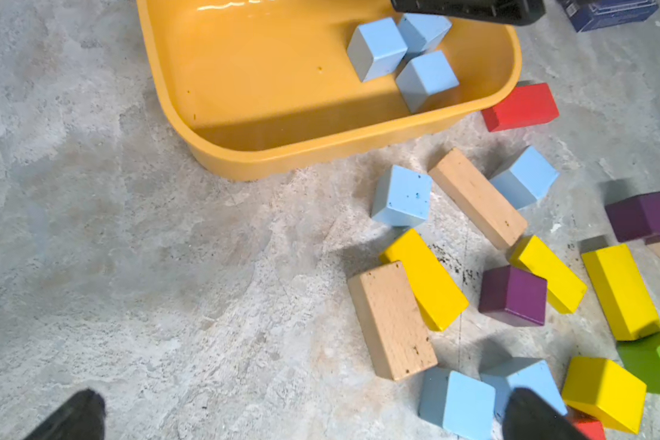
My hand camera: how far up or down to the blue cube at (457,405) from my aim in millimetres? Number only. Positive means up.

-126

Which side would I find the blue cube at (457,405) on relative to my fingers, left or right?

right

Forward distance along the gripper's pointing direction, fingertips to the blue cube at (457,405) in millimetres? Number only.

87

